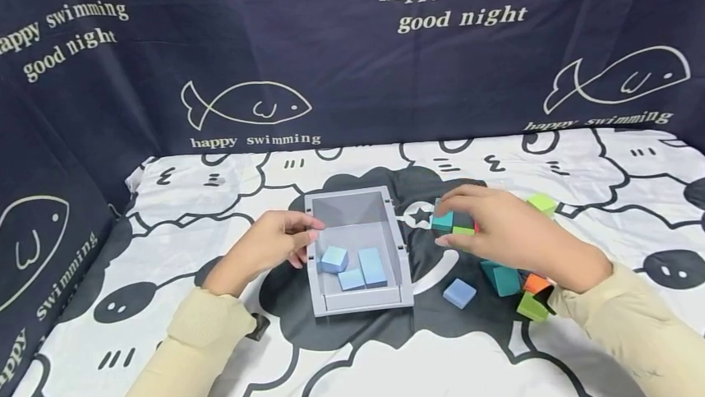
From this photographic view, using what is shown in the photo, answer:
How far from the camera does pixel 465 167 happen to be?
27.52 inches

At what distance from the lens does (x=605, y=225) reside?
589 mm

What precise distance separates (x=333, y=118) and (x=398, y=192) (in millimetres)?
188

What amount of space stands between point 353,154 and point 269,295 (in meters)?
0.33

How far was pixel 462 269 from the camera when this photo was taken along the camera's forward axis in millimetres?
547

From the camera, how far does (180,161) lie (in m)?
0.76

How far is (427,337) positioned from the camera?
1.577 feet

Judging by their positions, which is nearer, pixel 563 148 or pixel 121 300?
pixel 121 300

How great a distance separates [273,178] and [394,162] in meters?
0.23

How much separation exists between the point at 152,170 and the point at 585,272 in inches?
28.71

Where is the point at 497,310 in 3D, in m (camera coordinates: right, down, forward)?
(0.179, 0.153, 0.500)

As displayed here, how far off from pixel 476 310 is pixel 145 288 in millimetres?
453

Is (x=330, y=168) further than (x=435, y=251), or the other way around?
(x=330, y=168)

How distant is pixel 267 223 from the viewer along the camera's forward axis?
45.4 centimetres

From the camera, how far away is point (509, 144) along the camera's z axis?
2.390ft

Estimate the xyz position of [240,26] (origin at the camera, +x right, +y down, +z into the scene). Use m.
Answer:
(-0.167, -0.284, 0.548)

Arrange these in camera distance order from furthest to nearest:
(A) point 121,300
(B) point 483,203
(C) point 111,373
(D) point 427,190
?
(D) point 427,190, (A) point 121,300, (C) point 111,373, (B) point 483,203

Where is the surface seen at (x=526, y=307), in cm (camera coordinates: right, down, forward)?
(21.0, 14.5, 49.1)

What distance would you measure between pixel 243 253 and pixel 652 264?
526 mm

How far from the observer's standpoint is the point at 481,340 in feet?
1.55

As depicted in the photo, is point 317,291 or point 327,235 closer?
point 317,291

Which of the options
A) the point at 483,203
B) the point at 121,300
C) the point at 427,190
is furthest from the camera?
the point at 427,190

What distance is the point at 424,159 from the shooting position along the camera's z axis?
72.1 centimetres
